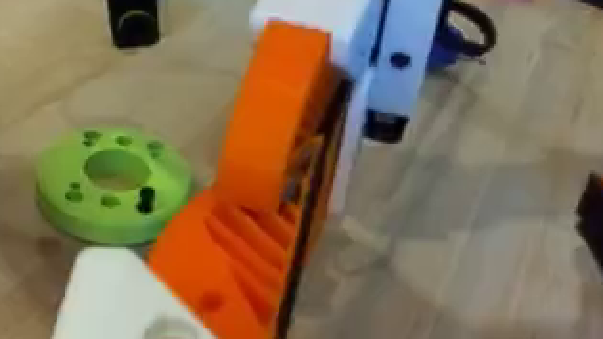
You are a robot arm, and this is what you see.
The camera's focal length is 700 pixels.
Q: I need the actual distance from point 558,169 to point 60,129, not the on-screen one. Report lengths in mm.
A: 379 mm
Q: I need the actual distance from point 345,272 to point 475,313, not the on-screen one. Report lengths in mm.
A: 78 mm
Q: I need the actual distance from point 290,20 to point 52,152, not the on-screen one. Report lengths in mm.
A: 244 mm
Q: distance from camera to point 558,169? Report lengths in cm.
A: 56.4 cm
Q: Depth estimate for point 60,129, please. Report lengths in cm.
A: 44.3 cm
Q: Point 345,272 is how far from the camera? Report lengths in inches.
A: 16.0 in
